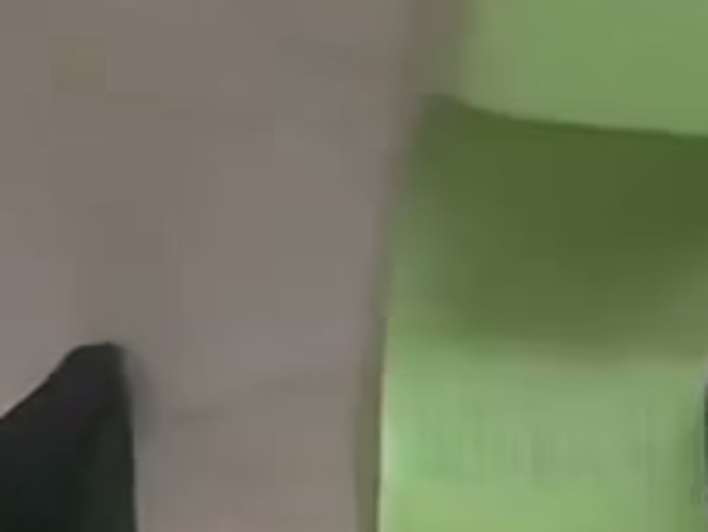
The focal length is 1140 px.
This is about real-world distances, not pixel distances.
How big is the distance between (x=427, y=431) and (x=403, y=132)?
0.97 inches

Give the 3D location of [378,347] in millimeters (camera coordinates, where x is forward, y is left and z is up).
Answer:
(105, -2, -7)

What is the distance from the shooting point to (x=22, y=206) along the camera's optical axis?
0.096m

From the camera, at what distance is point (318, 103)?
92mm

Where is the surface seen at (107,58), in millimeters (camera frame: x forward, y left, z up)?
(89, 19, 16)

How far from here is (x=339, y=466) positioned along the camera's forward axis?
0.367 feet

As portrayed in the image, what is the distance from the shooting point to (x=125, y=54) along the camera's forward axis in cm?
8.9

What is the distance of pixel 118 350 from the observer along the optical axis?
102 mm

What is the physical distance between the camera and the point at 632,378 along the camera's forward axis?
9.7 cm

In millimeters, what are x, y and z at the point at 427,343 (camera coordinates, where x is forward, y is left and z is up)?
(96, -6, -6)

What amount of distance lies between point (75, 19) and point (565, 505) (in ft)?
0.177

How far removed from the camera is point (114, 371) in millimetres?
97

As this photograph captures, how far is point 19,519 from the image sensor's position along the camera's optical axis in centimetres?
7.0

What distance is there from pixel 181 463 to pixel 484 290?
0.117ft

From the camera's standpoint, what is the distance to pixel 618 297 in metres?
0.095
